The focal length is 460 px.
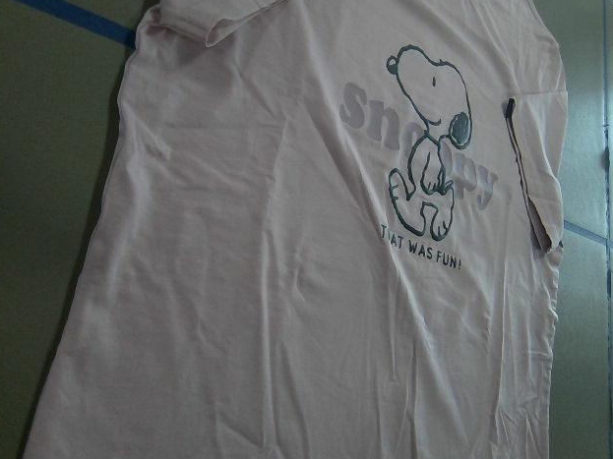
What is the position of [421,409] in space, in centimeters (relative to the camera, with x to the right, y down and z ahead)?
(9.2, 14.4, 36.4)

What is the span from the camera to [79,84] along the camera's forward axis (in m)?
0.229

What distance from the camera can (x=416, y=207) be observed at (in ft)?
1.253

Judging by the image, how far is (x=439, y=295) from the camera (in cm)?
39.0

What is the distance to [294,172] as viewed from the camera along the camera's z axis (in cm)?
30.8

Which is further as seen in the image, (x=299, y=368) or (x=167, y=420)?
(x=299, y=368)

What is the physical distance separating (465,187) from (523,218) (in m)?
0.107

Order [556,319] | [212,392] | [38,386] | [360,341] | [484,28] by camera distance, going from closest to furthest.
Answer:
[38,386] < [212,392] < [360,341] < [484,28] < [556,319]

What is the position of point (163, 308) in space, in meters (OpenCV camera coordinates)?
(-0.077, 0.043, 0.246)

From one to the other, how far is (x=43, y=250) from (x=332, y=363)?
19.1cm

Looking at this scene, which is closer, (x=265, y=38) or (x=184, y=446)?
(x=184, y=446)

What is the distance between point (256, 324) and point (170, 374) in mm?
58

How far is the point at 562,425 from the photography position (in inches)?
19.99

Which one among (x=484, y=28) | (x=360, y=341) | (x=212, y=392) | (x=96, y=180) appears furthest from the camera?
(x=484, y=28)

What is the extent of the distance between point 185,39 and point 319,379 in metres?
0.229

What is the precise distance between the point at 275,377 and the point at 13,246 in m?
0.163

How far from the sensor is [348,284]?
329mm

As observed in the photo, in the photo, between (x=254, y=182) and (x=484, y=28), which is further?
(x=484, y=28)

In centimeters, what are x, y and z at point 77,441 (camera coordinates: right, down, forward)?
(-10.9, 10.1, 21.5)

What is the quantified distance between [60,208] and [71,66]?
7.2cm

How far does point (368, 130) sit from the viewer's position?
0.354 metres

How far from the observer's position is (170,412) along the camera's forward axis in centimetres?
24.4

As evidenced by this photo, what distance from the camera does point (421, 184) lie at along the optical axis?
15.26 inches
